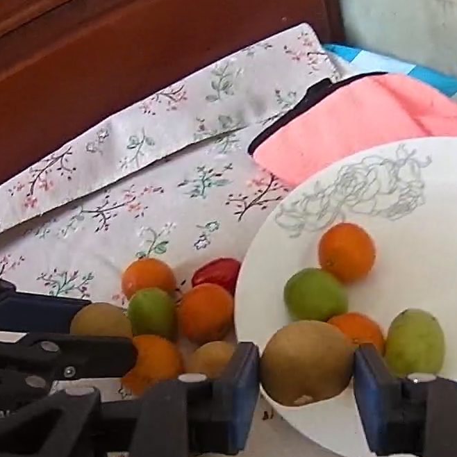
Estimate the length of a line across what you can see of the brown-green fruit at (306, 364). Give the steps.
Physical size: about 2.3 cm
Edges: (306, 321), (306, 404)
Apparent size = 404 - 321 = 83 px
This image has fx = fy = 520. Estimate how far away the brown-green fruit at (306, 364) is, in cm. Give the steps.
Depth = focal length * physical size / apparent size = 520 * 2.3 / 83 = 14.4 cm
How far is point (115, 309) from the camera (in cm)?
22.2
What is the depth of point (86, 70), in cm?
38.3
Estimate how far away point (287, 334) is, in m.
0.14
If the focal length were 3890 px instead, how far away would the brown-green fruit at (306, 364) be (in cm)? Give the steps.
Depth = focal length * physical size / apparent size = 3890 * 2.3 / 83 = 107.8 cm
